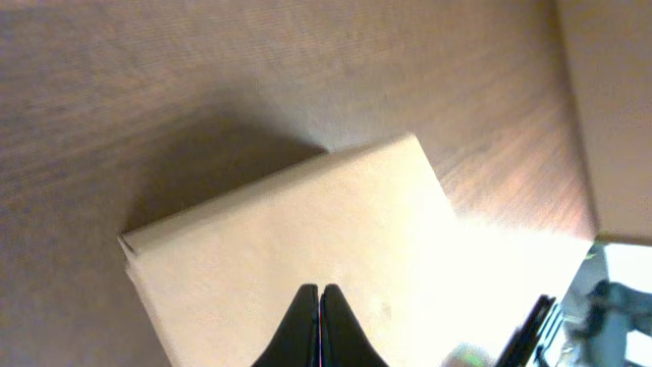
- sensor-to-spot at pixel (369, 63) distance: 358 mm
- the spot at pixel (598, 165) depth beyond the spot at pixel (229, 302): 615 mm
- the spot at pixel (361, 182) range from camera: 205 mm
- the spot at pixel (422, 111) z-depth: 409 mm
